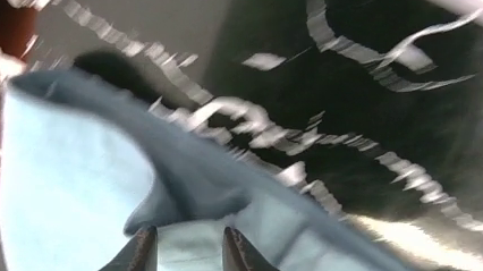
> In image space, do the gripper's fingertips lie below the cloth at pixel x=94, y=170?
Yes.
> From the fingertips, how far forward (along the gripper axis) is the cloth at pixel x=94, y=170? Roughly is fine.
About 0.04 m along the axis.
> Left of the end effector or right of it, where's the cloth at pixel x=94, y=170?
Left!
